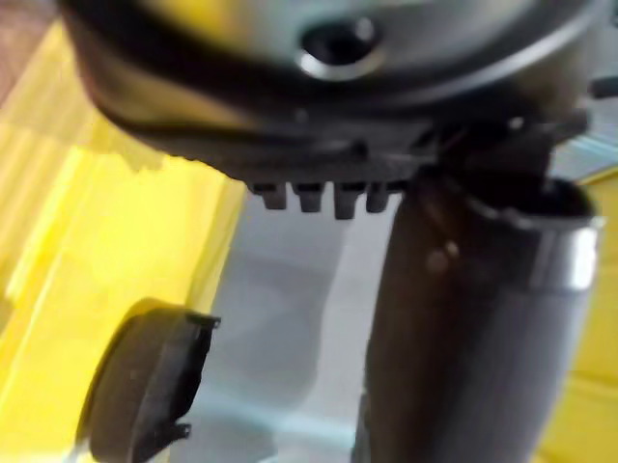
Query: Can you tell how far the spot at pixel (150, 232) is from the camera? Use centimetres. Format: JSON
Result: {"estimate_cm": 25.3}
Query: What depth would a depth sensor at the camera report for the spot at pixel (386, 324)? Use centimetres. Format: JSON
Result: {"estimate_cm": 6.5}
Query: Guess how far the spot at pixel (50, 184) is from the lens. Use centimetres. Format: JSON
Result: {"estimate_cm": 14.0}
